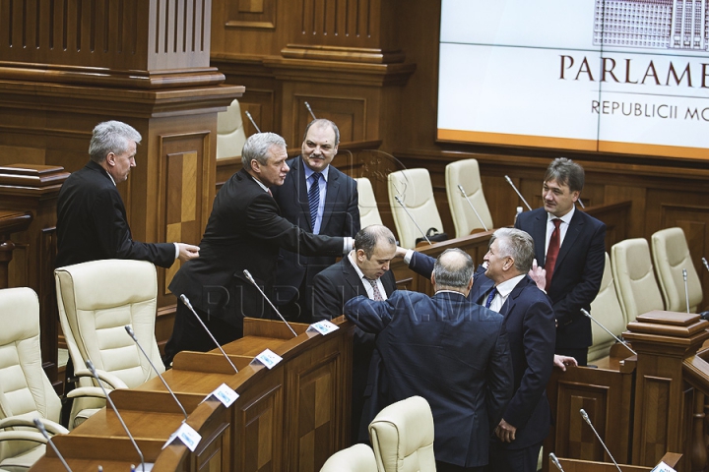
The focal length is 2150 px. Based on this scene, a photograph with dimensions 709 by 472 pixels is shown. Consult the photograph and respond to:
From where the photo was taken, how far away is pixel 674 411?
7844 millimetres

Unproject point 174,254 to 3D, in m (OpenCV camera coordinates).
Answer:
(-0.73, 0.07, 8.66)

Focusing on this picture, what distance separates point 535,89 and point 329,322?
8280 mm

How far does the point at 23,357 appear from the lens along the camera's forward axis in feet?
24.0

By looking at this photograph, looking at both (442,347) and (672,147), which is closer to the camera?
(442,347)

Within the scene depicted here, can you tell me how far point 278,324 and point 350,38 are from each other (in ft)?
26.8

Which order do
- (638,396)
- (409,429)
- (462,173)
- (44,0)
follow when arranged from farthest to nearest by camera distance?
1. (462,173)
2. (44,0)
3. (638,396)
4. (409,429)

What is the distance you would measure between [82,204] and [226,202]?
1.82ft

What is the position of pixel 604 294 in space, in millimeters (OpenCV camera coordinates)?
(1367, 321, 11758)

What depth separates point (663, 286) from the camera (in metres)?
13.0

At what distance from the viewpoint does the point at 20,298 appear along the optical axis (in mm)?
7211

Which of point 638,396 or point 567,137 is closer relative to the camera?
point 638,396

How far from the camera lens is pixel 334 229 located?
9086 mm

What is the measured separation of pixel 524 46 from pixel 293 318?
691 cm

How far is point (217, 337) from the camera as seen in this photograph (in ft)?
28.0

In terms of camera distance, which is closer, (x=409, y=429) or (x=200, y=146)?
(x=409, y=429)

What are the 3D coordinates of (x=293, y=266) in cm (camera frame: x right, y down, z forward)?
(-25, 13, 895)

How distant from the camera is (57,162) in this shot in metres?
10.4

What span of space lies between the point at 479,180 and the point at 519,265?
23.4 ft

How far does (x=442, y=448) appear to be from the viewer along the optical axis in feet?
23.8

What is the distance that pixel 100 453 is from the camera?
18.1ft

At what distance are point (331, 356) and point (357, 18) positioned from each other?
8190mm

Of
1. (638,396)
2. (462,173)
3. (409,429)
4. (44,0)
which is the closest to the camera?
(409,429)
